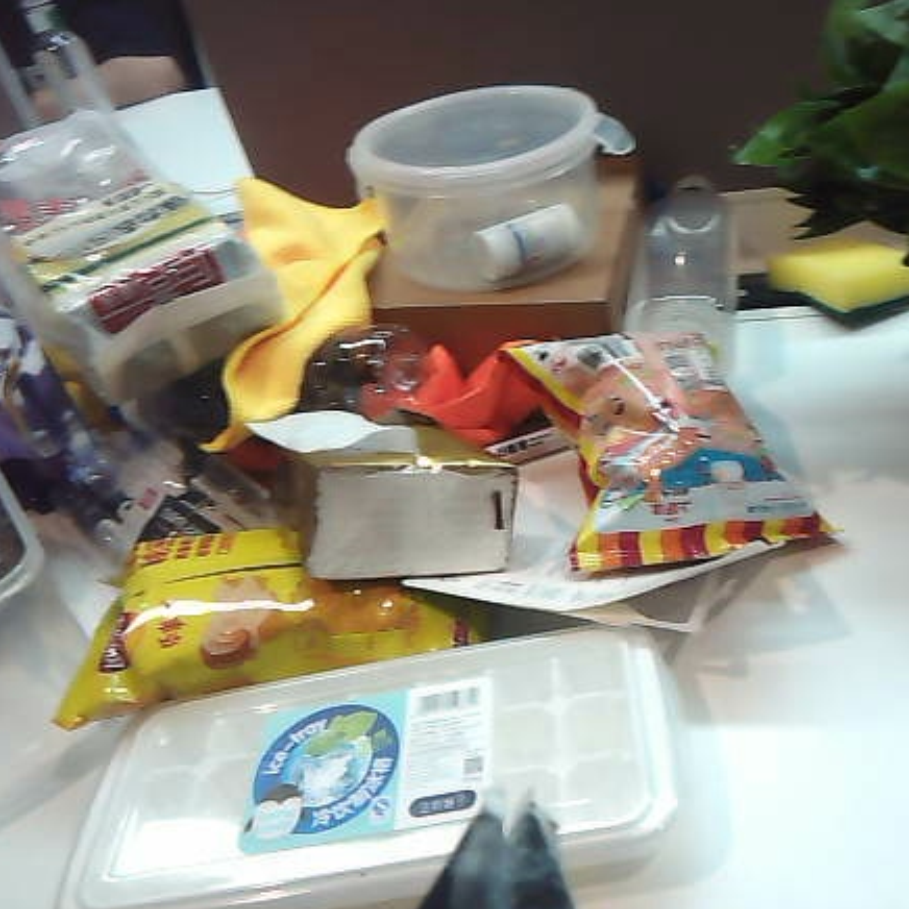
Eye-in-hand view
How wide must the gripper open to fit around the tissue carton at 426,507? Tell me briefly.
Approximately 6.2 cm.

Tell me how far it is between the tissue carton at 426,507 and the ice tray at 580,699. Tell me briefly.
roughly 11.9 cm

The tissue carton at 426,507, length end to end? Tell me briefly.
Approximately 11.2 cm.

